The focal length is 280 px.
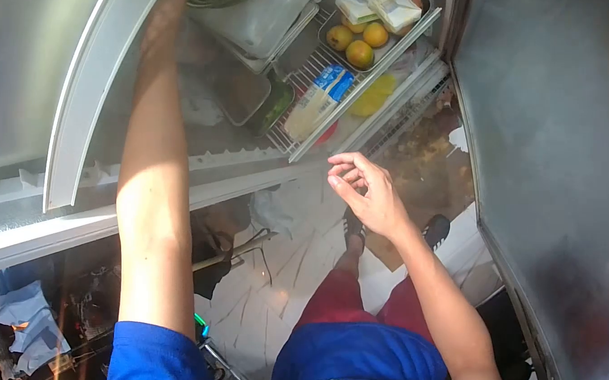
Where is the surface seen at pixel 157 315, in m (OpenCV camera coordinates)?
(-0.116, 0.102, 0.182)

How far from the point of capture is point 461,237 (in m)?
1.134

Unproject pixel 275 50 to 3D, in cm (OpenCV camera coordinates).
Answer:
(-5.1, -24.4, 43.8)

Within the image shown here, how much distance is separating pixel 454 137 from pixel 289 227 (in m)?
0.935

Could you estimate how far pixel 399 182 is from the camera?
3.973ft

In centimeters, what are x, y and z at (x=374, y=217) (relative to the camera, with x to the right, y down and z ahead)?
(9.2, 3.6, 35.7)

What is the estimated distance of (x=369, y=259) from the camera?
4.239 ft

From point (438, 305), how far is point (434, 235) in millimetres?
916

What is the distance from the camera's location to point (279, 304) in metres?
1.589

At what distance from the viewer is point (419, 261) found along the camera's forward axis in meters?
0.339

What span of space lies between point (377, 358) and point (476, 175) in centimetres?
64.3

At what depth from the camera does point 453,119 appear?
3.539ft

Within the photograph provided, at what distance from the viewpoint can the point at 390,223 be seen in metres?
0.353

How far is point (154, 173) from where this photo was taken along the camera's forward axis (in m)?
0.240

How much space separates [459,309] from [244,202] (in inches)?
51.99

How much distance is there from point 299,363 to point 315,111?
502 mm

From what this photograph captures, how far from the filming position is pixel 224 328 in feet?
6.030
